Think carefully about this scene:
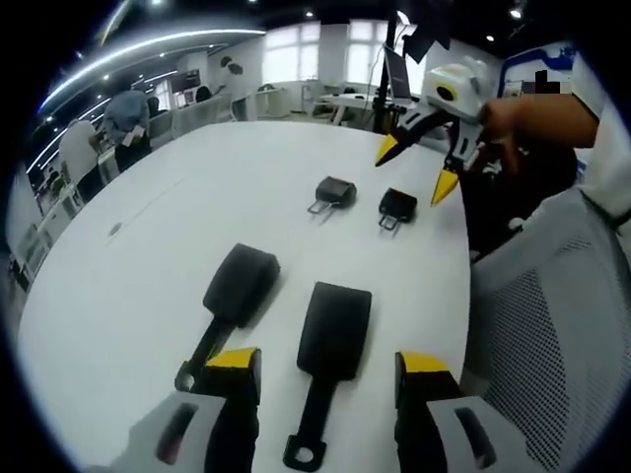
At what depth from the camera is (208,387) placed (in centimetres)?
6.0

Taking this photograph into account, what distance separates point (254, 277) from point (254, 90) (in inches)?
188.22

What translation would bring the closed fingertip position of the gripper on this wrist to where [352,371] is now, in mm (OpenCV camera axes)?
(17, 28, 16)

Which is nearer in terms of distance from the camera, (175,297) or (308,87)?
(175,297)

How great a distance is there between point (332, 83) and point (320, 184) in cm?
454.4

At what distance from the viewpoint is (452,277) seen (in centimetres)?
21.4

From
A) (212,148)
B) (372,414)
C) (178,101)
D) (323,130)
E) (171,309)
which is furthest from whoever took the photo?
(178,101)

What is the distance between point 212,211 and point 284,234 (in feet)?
0.435

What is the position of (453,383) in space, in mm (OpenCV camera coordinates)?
(55, 56, 63)

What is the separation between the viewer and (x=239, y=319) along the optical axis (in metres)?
0.161

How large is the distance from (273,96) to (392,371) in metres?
4.555

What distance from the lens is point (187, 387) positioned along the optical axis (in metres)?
0.122

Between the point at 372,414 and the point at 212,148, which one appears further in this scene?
the point at 212,148

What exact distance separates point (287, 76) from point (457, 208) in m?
4.880

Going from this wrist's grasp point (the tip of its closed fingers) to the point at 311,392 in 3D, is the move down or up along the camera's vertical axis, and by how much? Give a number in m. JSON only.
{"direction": "down", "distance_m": 0.048}

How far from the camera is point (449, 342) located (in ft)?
0.532

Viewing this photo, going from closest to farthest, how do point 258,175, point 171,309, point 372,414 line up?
1. point 372,414
2. point 171,309
3. point 258,175

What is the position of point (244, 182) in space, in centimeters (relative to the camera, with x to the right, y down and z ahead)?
(-14.3, -12.2, 34.0)

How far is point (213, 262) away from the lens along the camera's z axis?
22.0cm

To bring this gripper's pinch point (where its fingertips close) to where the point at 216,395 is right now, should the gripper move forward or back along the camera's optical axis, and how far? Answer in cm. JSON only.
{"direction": "back", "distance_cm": 5.9}

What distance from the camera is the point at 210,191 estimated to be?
0.324 m

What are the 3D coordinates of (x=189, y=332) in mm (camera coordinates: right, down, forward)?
(-130, 79, 162)

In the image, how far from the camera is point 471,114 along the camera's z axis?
0.531 feet

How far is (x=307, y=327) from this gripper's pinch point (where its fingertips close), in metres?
0.040

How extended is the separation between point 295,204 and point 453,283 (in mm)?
235

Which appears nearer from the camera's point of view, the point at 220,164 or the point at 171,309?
the point at 171,309

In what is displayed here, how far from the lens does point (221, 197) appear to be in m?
0.309
